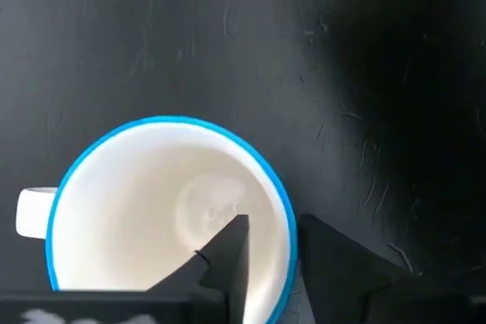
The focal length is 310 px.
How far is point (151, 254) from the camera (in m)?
0.137
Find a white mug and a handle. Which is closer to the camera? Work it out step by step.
White mug: pixel (163, 181), depth ≈ 14.0 cm
Handle: pixel (35, 199), depth ≈ 11.8 cm
Comparison: 11.8 < 14.0
Closer to the camera: handle
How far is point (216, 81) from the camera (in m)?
0.210
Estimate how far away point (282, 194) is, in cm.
9.6
